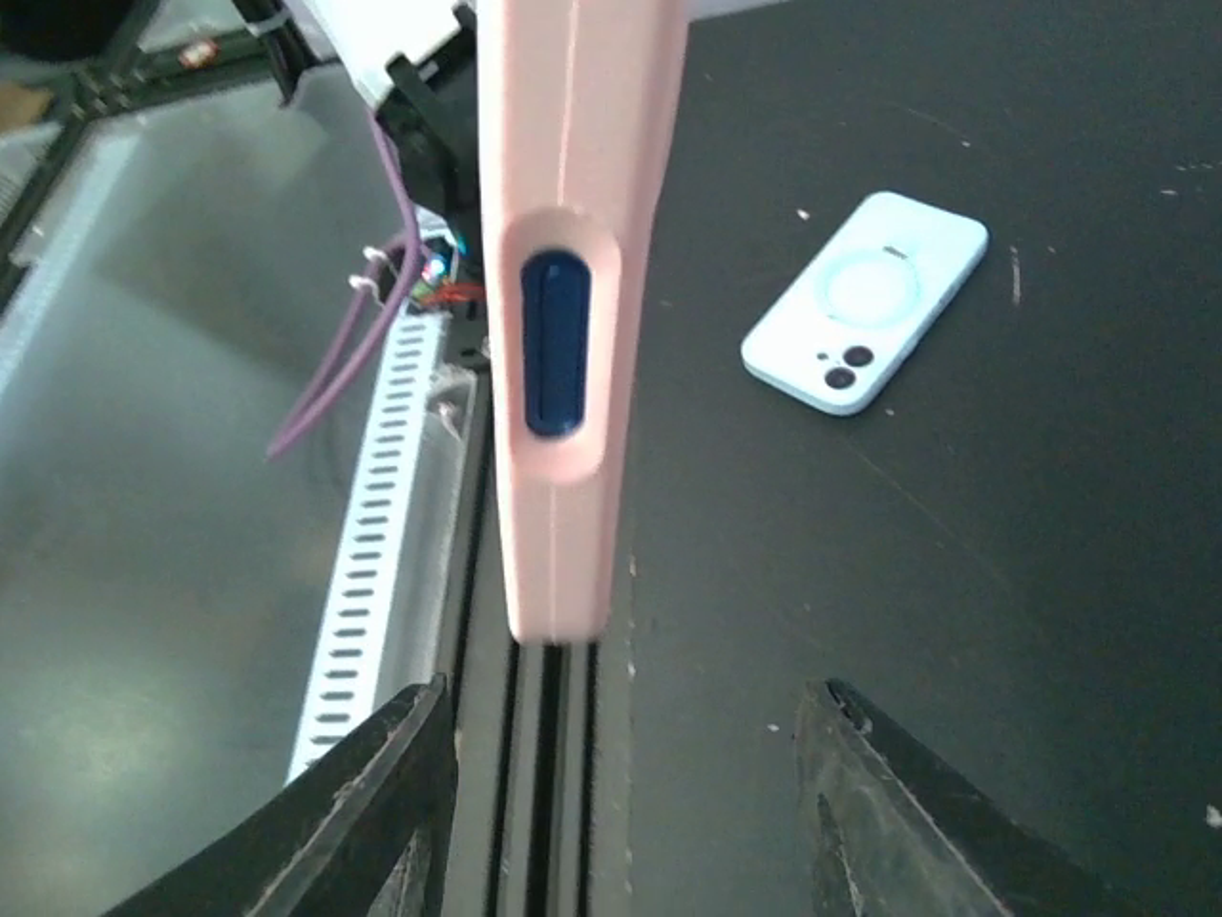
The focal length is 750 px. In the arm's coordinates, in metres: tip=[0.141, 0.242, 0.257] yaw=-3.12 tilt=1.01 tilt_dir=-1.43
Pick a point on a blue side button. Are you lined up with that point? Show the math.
Blue side button: pixel (552, 344)
Where the gripper would land if lowered straight down: (739, 854)
Offset right in the picture ~ 0.004 m
Offset up in the picture ~ 0.017 m
Picture right, in the arm's axes = (cos(yaw), sin(yaw)) = (cos(-3.12), sin(-3.12)) = (-1.000, -0.022)
Picture up, in the arm's axes = (-sin(yaw), cos(yaw)) = (0.022, -1.000)
Move = offset right * picture right + offset up * picture up = 0.004 * (-1.000, -0.022) + 0.017 * (0.022, -1.000) = (-0.004, -0.017) m
New position = tip + move = (0.141, 0.242) + (-0.004, -0.017) = (0.137, 0.225) m
Distance to move = sqrt((-0.004)**2 + (-0.017)**2) = 0.017 m
Lined up (within 0.02 m)? 0.017 < 0.02, so yes
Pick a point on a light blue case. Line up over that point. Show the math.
Light blue case: pixel (863, 302)
Where the gripper would land if lowered straight down: (739, 854)
Offset right in the picture ~ 0.093 m
Offset up in the picture ~ 0.271 m
Picture right, in the arm's axes = (cos(yaw), sin(yaw)) = (cos(-3.12), sin(-3.12)) = (-1.000, -0.022)
Picture up, in the arm's axes = (-sin(yaw), cos(yaw)) = (0.022, -1.000)
Move = offset right * picture right + offset up * picture up = 0.093 * (-1.000, -0.022) + 0.271 * (0.022, -1.000) = (-0.087, -0.273) m
New position = tip + move = (0.141, 0.242) + (-0.087, -0.273) = (0.054, -0.031) m
Distance to move = sqrt((-0.087)**2 + (-0.273)**2) = 0.287 m
Lined up before the move (within 0.02 m)? 0.287 >= 0.02, so no
